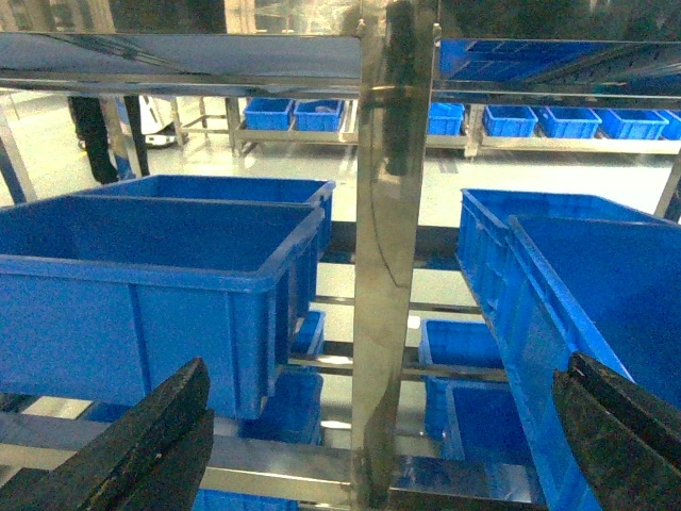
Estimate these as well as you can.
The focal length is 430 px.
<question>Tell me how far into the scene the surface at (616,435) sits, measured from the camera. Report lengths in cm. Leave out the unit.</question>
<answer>8.3</answer>
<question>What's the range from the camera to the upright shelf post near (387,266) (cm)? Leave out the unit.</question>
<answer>28.8</answer>
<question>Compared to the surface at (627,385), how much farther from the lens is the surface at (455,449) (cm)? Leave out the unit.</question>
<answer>67.1</answer>
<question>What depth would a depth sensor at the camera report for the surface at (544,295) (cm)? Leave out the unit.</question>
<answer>42.1</answer>
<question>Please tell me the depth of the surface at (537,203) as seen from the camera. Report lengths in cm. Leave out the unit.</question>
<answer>103.2</answer>
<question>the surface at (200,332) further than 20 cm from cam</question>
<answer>yes</answer>
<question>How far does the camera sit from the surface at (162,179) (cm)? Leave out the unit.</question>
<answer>108.6</answer>
